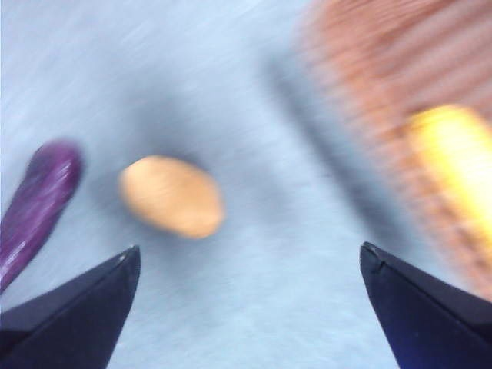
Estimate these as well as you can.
1. What direction, left or right, puts the gripper in line with the eggplant? Answer in a sentence.
Relative to my fingers, the eggplant is on my left.
2. What direction, left or right, puts the gripper in line with the potato? Answer in a sentence.
Relative to my fingers, the potato is on my left.
3. How far does the hand need to go straight ahead to be even with the eggplant? Answer in a sentence.
Only counting the approach direction, the eggplant is forward of the fingertip plane by 15.0 cm.
4. Is the potato still farther away than 6 cm along the line the tool tip is pointing? True or false?
True
